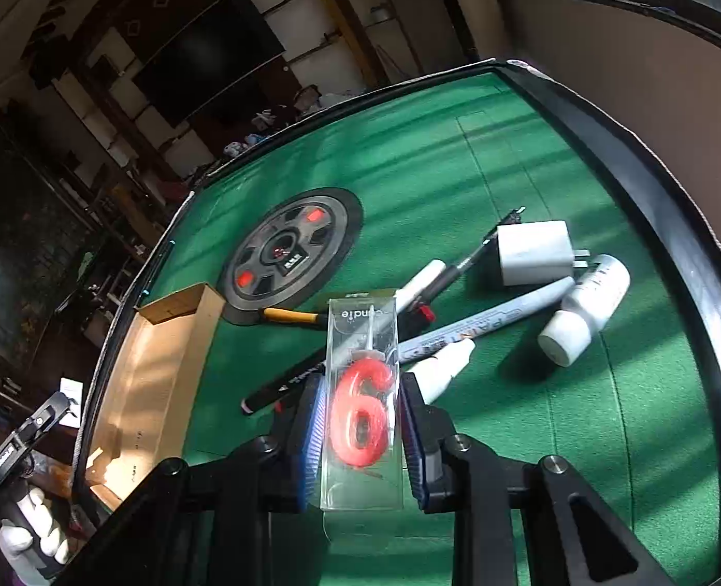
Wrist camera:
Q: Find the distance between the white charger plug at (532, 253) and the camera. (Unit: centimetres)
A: 20.4 centimetres
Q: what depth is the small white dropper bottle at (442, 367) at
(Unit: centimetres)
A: 19.8 centimetres
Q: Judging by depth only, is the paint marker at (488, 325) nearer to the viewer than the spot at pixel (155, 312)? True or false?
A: True
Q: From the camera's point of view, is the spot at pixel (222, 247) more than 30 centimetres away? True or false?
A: True
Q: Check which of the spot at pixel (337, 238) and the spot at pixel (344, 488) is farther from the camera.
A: The spot at pixel (337, 238)
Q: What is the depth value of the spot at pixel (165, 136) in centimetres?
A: 235.1 centimetres
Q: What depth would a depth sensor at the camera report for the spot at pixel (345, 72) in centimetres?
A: 201.9 centimetres
